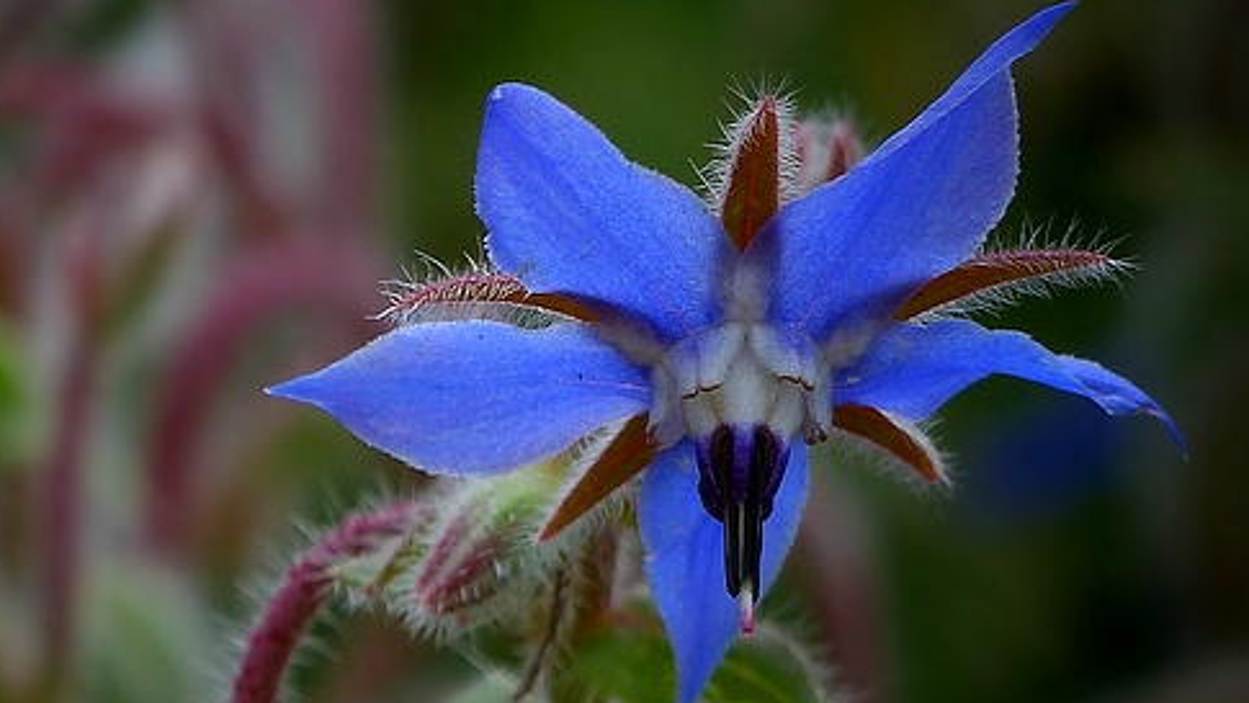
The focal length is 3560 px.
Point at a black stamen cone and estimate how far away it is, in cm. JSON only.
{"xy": [742, 498], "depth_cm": 9.9}
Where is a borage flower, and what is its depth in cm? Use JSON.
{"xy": [717, 328], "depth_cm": 10.2}
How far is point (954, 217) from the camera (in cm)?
10.0
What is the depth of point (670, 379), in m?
0.10
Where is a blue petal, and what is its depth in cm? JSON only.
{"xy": [475, 392], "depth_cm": 9.9}
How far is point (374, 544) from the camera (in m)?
0.11
